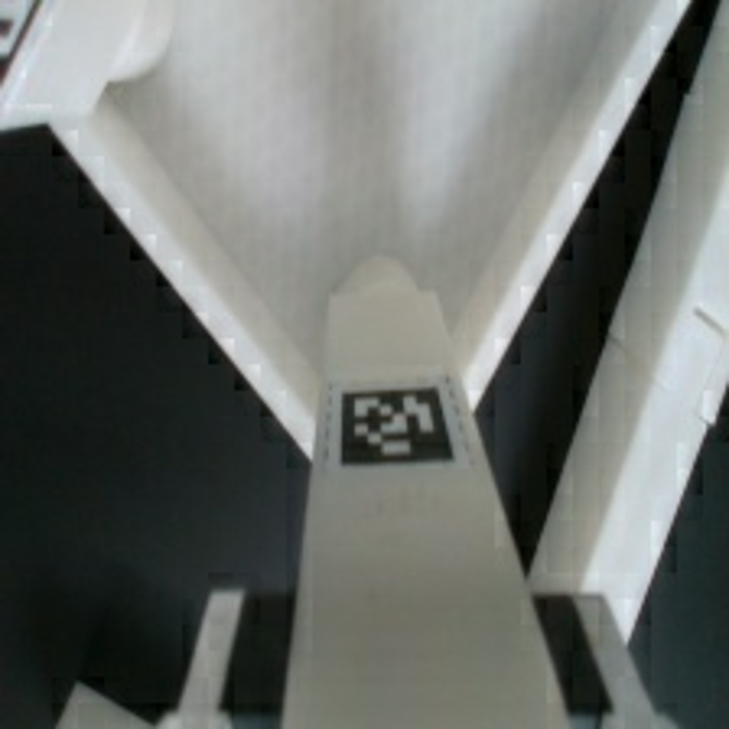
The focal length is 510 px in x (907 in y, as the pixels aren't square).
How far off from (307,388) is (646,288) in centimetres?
11.4

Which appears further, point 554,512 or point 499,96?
point 554,512

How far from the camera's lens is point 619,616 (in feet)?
0.572

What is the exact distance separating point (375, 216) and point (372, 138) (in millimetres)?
15

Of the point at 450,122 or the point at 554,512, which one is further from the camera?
the point at 554,512

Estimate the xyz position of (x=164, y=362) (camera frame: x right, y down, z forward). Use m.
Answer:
(-0.073, 0.001, 0.182)

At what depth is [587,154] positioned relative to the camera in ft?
0.481

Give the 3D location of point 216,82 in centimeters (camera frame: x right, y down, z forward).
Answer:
(-5.0, -5.0, 16.7)

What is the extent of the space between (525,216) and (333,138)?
0.064m

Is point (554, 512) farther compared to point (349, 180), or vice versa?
point (554, 512)

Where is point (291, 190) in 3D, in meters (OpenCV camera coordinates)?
(-0.026, -0.032, 0.173)

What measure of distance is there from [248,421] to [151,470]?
3.8cm

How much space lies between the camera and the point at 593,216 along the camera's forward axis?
7.01 inches

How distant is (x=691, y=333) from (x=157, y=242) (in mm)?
159

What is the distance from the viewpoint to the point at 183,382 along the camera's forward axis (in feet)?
0.603

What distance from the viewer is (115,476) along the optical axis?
0.621 feet

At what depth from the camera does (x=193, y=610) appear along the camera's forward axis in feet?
0.653

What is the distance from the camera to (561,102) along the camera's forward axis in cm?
17.0

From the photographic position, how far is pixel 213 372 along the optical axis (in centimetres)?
18.3

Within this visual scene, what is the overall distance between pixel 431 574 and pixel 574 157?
0.355 feet

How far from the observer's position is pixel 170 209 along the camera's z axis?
0.514 feet
